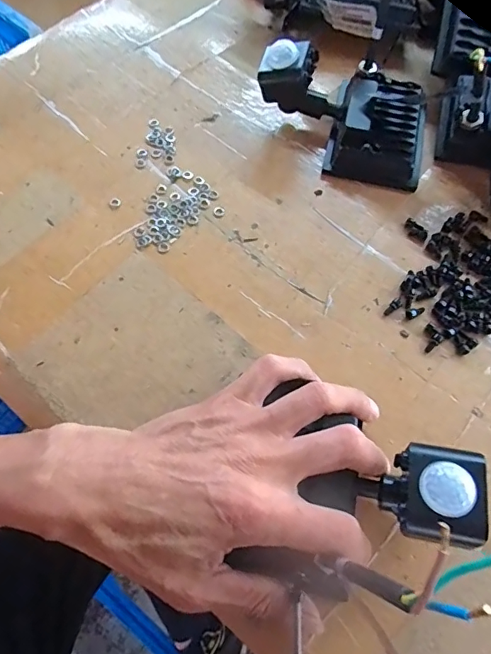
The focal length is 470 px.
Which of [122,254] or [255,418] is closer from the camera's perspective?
[255,418]

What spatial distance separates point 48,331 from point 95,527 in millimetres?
140

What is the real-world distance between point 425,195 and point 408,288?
93 millimetres

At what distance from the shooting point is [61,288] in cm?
31.2

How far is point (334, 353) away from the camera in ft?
0.98

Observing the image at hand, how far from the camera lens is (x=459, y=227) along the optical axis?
0.34m

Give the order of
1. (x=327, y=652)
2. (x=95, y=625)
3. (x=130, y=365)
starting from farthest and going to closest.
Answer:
(x=95, y=625) → (x=130, y=365) → (x=327, y=652)

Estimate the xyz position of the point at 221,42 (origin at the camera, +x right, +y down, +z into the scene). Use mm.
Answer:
(-23, -266, 435)

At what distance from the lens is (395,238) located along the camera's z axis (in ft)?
1.12

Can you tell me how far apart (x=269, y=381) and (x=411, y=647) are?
0.15 metres

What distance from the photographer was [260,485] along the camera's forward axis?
20.9 centimetres

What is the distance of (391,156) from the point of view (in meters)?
0.35

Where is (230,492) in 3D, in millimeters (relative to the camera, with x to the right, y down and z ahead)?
(-7, 72, 202)

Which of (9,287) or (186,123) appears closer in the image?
(9,287)

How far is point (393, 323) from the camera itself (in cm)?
31.0

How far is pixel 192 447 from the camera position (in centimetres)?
22.3

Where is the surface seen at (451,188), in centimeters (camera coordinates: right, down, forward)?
(16.1, -10.8, 36.4)

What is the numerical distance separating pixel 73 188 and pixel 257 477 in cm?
26.2

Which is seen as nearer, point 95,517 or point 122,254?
point 95,517

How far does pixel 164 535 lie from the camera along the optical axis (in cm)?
20.1

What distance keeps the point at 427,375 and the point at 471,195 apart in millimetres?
161

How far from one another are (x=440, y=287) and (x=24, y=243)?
0.29m

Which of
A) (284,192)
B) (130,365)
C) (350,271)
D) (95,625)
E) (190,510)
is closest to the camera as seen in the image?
(190,510)
